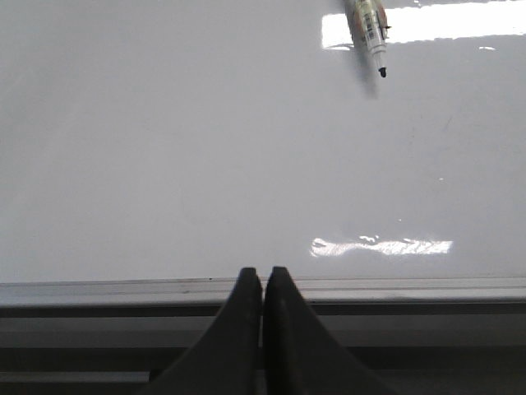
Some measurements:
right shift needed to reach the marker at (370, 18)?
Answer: Yes.
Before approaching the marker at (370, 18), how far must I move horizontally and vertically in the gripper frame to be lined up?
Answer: 96 millimetres to the right and 80 millimetres up.
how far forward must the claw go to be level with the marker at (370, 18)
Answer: Around 279 millimetres.
